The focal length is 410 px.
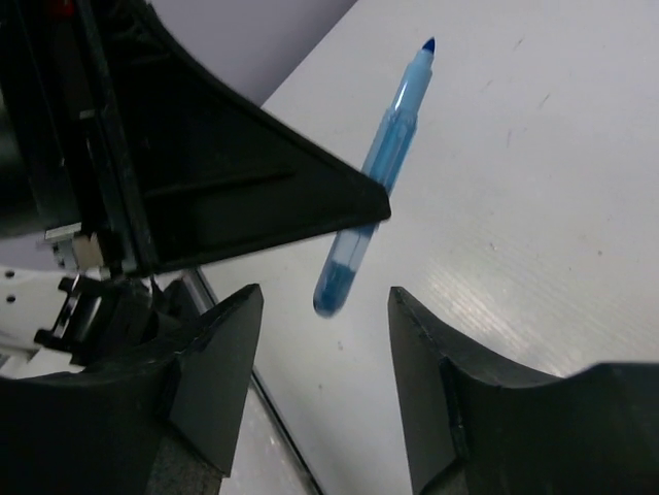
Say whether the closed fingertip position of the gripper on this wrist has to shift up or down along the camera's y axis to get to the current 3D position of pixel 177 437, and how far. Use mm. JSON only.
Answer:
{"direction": "down", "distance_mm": 17}

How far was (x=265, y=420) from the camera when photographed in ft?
1.23

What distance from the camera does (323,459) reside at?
0.33 metres

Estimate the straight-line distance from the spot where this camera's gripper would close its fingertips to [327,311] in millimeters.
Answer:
13

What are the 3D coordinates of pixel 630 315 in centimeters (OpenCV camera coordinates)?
(19.6, 4.7, 26.8)

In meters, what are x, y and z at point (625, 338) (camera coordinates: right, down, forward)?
(0.190, 0.062, 0.264)

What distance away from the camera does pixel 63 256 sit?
10.9 centimetres

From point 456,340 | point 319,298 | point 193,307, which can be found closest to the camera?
point 456,340

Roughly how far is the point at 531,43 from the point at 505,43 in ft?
0.09

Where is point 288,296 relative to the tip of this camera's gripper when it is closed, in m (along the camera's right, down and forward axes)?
(-0.047, 0.036, 0.280)

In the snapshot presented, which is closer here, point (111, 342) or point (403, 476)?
point (403, 476)

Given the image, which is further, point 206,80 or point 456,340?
point 206,80

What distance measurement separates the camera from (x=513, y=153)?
36.7 centimetres

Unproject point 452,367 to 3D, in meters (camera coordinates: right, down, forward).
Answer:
(0.022, 0.023, 0.076)

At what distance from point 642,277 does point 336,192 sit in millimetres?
252

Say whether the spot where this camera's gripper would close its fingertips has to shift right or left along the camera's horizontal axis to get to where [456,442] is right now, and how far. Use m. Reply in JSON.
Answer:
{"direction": "right", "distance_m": 0.024}

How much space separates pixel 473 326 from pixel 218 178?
0.835 feet

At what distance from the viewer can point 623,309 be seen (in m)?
0.27

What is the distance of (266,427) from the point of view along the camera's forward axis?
1.218 ft

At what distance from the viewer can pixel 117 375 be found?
6.8cm

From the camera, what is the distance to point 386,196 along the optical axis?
14.4 centimetres

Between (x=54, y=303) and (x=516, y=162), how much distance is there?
0.42m

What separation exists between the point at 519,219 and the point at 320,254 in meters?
0.20

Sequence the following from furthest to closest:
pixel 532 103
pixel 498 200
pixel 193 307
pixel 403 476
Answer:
pixel 193 307
pixel 532 103
pixel 498 200
pixel 403 476

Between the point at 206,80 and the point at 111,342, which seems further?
the point at 111,342

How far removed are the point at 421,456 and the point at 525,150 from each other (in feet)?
1.11

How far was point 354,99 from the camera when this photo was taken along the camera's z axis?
1.689 feet
